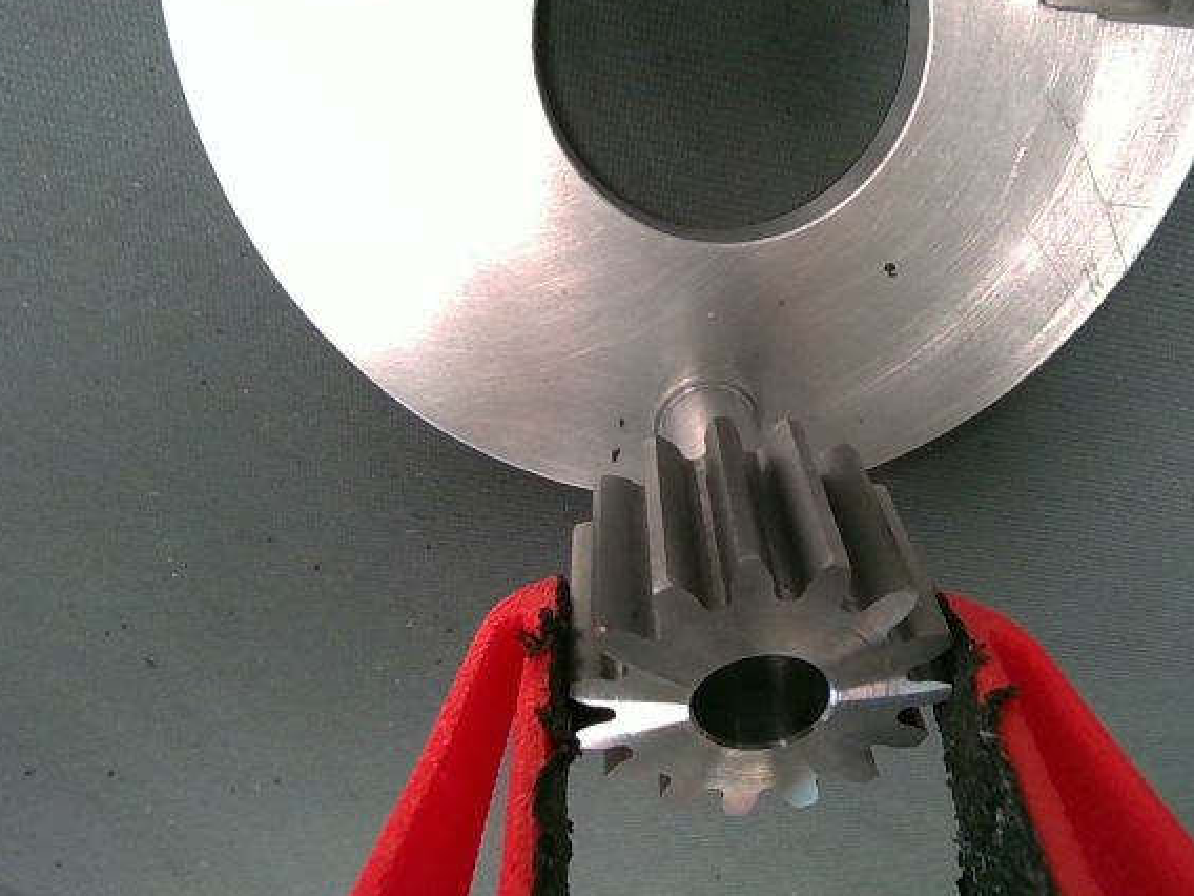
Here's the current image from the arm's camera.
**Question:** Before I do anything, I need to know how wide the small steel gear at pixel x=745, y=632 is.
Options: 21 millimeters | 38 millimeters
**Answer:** 38 millimeters

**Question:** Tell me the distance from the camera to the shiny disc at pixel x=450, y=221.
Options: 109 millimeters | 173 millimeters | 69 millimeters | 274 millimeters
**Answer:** 109 millimeters

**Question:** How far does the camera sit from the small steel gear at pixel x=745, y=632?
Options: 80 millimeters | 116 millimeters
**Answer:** 80 millimeters

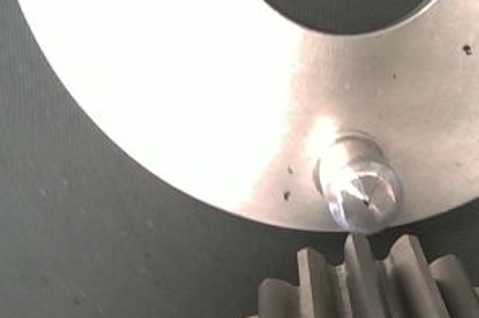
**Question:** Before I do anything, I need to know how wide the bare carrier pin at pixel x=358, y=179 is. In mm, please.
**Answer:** 14 millimeters.

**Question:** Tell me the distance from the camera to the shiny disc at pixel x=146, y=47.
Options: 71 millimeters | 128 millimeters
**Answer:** 128 millimeters

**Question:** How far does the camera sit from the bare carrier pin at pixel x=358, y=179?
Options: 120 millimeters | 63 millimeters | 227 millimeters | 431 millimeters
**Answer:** 120 millimeters

